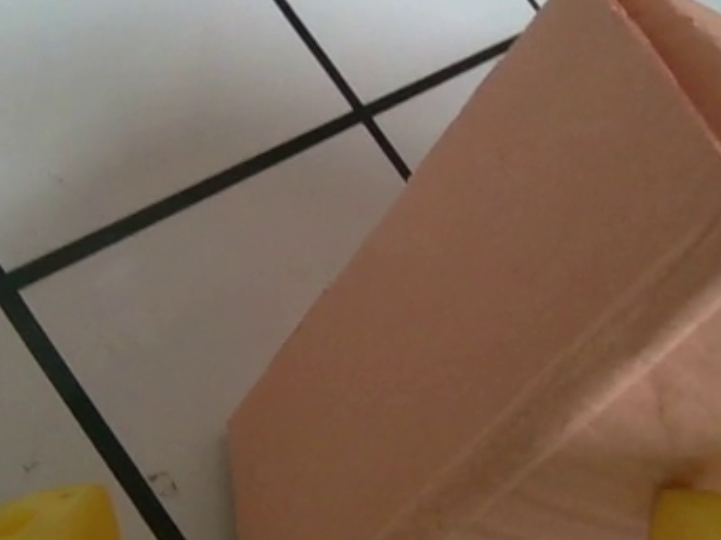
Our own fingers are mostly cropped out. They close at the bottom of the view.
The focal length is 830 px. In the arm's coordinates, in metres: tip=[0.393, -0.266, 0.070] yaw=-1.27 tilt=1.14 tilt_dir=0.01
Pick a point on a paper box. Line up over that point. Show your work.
Paper box: at (656, 267)
Going straight down, the gripper lands at: (382, 527)
Gap right in the image ≈ 0.001 m
Gap up in the image ≈ 0.012 m
Image right, in the arm's axes = (cos(yaw), sin(yaw)) = (cos(-1.27), sin(-1.27)) = (0.296, -0.955)
Image up, in the arm's axes = (-sin(yaw), cos(yaw)) = (0.955, 0.296)
Move = gap right × image right + gap up × image up = 0.001 × (0.296, -0.955) + 0.012 × (0.955, 0.296) = (0.012, 0.003) m
Target = tip + move = (0.393, -0.266) + (0.012, 0.003) = (0.405, -0.263) m
Distance to move = √(0.012² + 0.003²) = 0.012 m
Lined up already (within 0.02 m)? 0.012 < 0.02, so yes
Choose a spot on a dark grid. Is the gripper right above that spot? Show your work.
Dark grid: at (3, 284)
Going straight down, the gripper lands at: (382, 527)
Gap right in the image ≈ -0.041 m
Gap up in the image ≈ 0.047 m
Image right, in the arm's axes = (cos(yaw), sin(yaw)) = (cos(-1.27), sin(-1.27)) = (0.296, -0.955)
Image up, in the arm's axes = (-sin(yaw), cos(yaw)) = (0.955, 0.296)
Move = gap right × image right + gap up × image up = -0.041 × (0.296, -0.955) + 0.047 × (0.955, 0.296) = (0.033, 0.053) m
Target = tip + move = (0.393, -0.266) + (0.033, 0.053) = (0.426, -0.213) m
Distance to move = √(0.033² + 0.053²) = 0.062 m
Lined up (within 0.02 m)? 0.062 ≥ 0.02, so no
